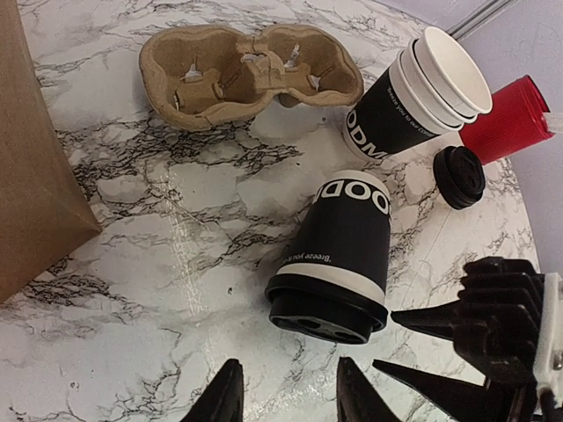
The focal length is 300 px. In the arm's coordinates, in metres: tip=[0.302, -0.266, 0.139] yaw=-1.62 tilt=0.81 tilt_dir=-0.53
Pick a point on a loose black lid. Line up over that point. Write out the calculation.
Loose black lid: at (459, 176)
Going straight down, the gripper lands at: (213, 330)
Error right in the picture: about 0.296 m
Error up in the picture: about 0.167 m
Picture right, in the arm's axes = (cos(yaw), sin(yaw)) = (cos(-1.62), sin(-1.62)) = (-0.049, -0.999)
Picture up, in the arm's axes = (-sin(yaw), cos(yaw)) = (0.999, -0.049)
Move = error right * picture right + error up * picture up = 0.296 * (-0.049, -0.999) + 0.167 * (0.999, -0.049) = (0.152, -0.304) m
Target = tip + move = (0.302, -0.266) + (0.152, -0.304) = (0.454, -0.570) m
Distance to move = sqrt(0.152^2 + (-0.304)^2) = 0.340 m
Already lined up (within 0.02 m)? 0.340 >= 0.02, so no
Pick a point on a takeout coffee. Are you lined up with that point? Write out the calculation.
Takeout coffee: at (343, 246)
Going straight down, the gripper lands at: (213, 330)
Error right in the picture: about 0.064 m
Error up in the picture: about 0.057 m
Picture right, in the arm's axes = (cos(yaw), sin(yaw)) = (cos(-1.62), sin(-1.62)) = (-0.049, -0.999)
Picture up, in the arm's axes = (-sin(yaw), cos(yaw)) = (0.999, -0.049)
Move = error right * picture right + error up * picture up = 0.064 * (-0.049, -0.999) + 0.057 * (0.999, -0.049) = (0.054, -0.067) m
Target = tip + move = (0.302, -0.266) + (0.054, -0.067) = (0.356, -0.333) m
Distance to move = sqrt(0.054^2 + (-0.067)^2) = 0.086 m
Lined up (within 0.02 m)? 0.086 >= 0.02, so no
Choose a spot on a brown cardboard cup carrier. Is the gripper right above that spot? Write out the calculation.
Brown cardboard cup carrier: at (251, 75)
Going straight down, the gripper lands at: (213, 330)
Error right in the picture: about 0.012 m
Error up in the picture: about 0.206 m
Picture right, in the arm's axes = (cos(yaw), sin(yaw)) = (cos(-1.62), sin(-1.62)) = (-0.049, -0.999)
Picture up, in the arm's axes = (-sin(yaw), cos(yaw)) = (0.999, -0.049)
Move = error right * picture right + error up * picture up = 0.012 * (-0.049, -0.999) + 0.206 * (0.999, -0.049) = (0.205, -0.022) m
Target = tip + move = (0.302, -0.266) + (0.205, -0.022) = (0.507, -0.288) m
Distance to move = sqrt(0.205^2 + (-0.022)^2) = 0.206 m
Lined up (within 0.02 m)? 0.206 >= 0.02, so no
